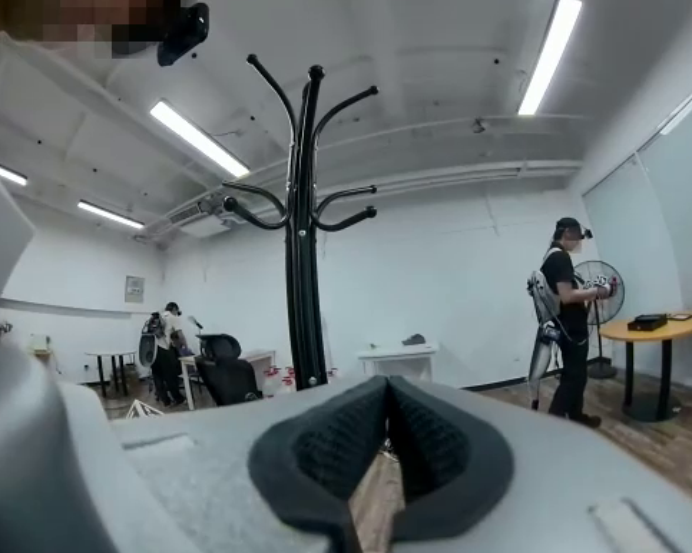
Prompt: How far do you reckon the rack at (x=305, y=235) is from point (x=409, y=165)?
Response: 3.08 m

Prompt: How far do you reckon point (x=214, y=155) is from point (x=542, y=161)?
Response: 3.84 m

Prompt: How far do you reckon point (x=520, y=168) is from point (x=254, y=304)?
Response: 4.43 m

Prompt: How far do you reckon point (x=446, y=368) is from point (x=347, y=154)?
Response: 3.41 m

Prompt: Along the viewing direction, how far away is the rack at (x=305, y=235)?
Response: 0.37 m

